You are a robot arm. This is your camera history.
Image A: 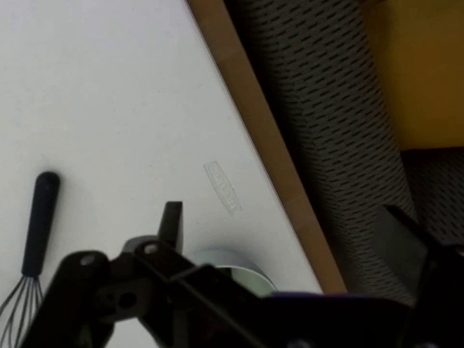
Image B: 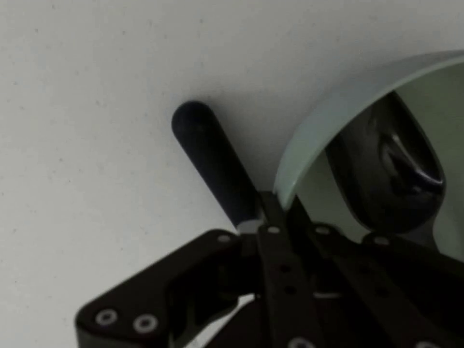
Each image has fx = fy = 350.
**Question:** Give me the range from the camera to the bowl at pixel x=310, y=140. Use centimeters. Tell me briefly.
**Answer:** Approximately 15.2 centimetres.

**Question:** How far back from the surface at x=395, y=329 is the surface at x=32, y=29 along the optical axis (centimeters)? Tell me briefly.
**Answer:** Estimated 9.0 centimetres.

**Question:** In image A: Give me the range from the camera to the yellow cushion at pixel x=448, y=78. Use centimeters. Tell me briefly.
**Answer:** Looks like 51.9 centimetres.

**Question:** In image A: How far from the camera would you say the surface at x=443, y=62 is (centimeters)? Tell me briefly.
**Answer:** It's 51.1 centimetres away.

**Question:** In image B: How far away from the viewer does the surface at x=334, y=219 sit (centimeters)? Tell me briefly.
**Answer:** Maybe 21.7 centimetres.

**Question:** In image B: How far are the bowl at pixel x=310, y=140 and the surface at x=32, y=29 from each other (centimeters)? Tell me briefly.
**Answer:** Looks like 14.0 centimetres.

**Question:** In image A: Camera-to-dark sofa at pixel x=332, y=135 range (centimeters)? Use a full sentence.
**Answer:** The camera is 48.4 centimetres from the dark sofa at pixel x=332, y=135.

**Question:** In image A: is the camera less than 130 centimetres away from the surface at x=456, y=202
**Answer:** Yes.

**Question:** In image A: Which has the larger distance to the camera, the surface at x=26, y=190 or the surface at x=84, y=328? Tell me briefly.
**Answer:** The more distant is the surface at x=26, y=190.

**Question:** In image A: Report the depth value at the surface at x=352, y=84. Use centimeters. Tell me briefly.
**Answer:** About 46.2 centimetres.

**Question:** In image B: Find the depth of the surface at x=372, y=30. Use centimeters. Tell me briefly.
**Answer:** Estimated at 19.7 centimetres.

